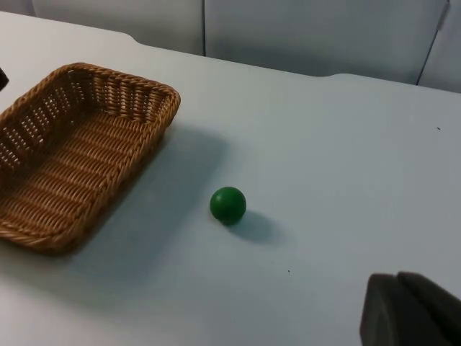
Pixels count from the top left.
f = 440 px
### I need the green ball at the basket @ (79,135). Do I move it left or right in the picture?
Left.

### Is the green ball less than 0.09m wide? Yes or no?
Yes.

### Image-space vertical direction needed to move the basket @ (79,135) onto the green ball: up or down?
Down.

